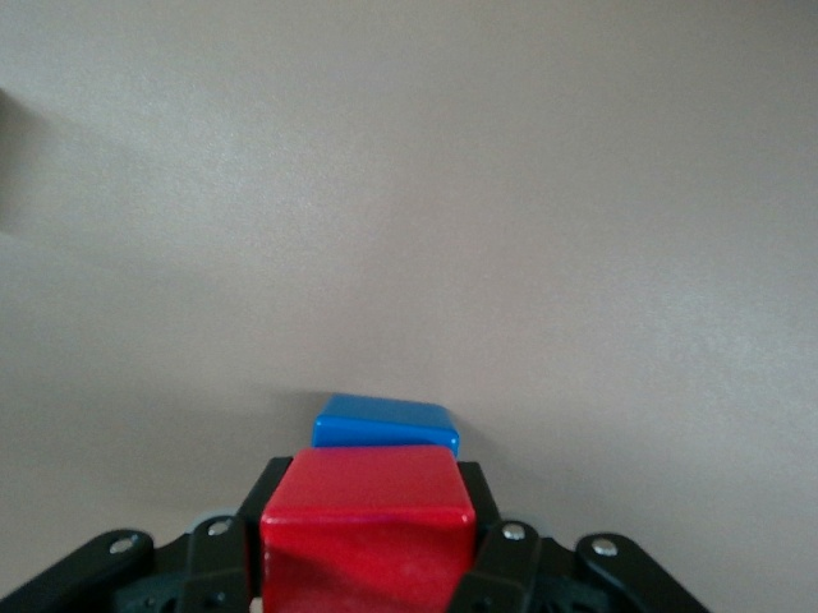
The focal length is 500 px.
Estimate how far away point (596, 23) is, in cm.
21.7
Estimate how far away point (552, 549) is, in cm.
11.6
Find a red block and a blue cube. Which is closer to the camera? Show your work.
Red block: pixel (368, 526), depth ≈ 11.9 cm
Blue cube: pixel (384, 424), depth ≈ 16.6 cm
Compare the depths: 11.9 < 16.6
Closer to the camera: red block
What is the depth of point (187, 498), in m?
0.21
